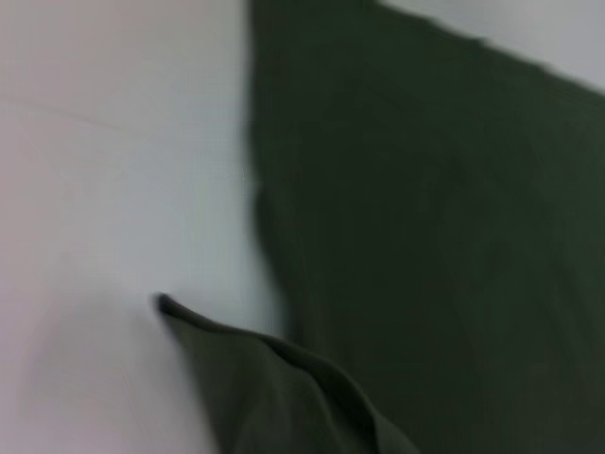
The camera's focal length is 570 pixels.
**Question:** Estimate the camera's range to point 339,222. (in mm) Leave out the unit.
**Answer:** 381

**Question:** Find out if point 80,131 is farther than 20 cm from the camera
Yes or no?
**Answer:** Yes

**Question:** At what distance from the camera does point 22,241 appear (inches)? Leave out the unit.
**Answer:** 11.2

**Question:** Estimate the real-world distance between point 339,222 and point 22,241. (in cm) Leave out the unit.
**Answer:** 19.0

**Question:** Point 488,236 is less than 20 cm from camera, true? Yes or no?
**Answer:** No

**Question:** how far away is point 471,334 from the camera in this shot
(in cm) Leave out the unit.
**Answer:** 37.0

